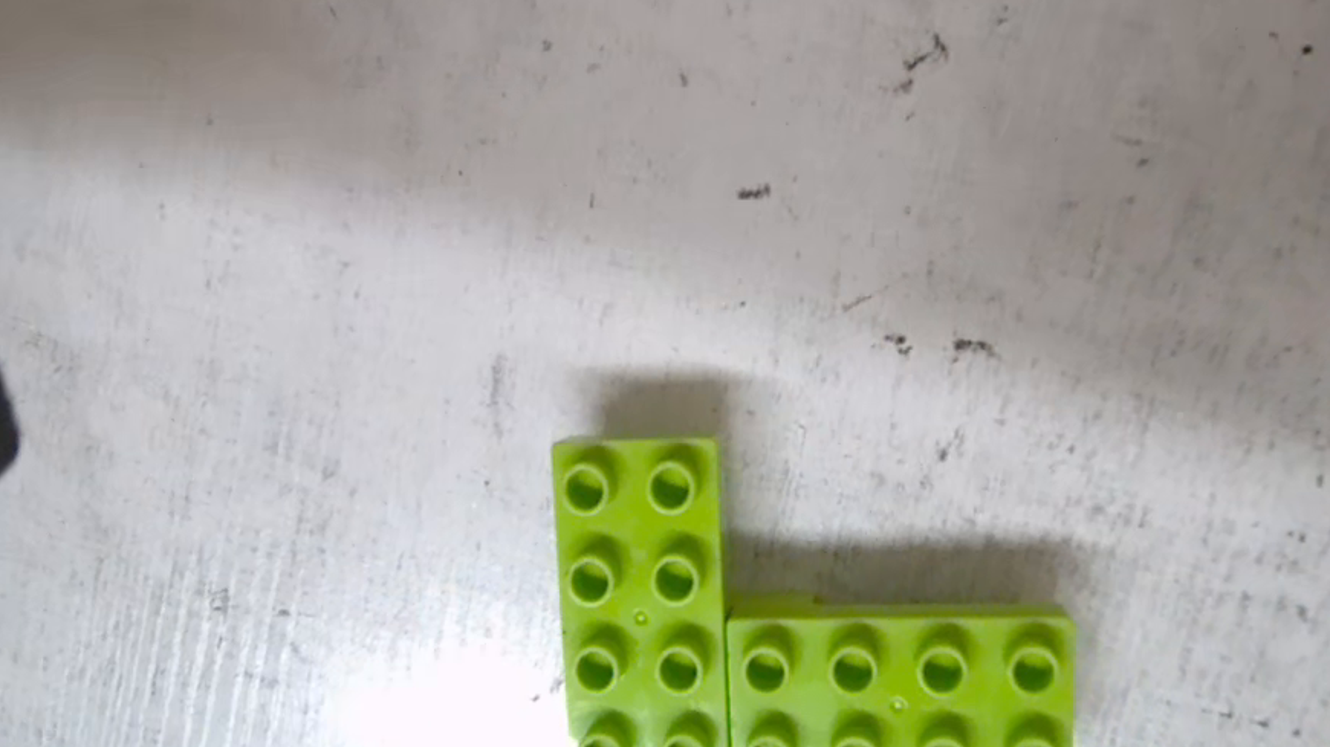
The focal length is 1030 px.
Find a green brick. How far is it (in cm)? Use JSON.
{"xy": [633, 495], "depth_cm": 19.3}
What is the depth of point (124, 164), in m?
0.216
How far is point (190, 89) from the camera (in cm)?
21.3
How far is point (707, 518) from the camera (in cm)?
19.2
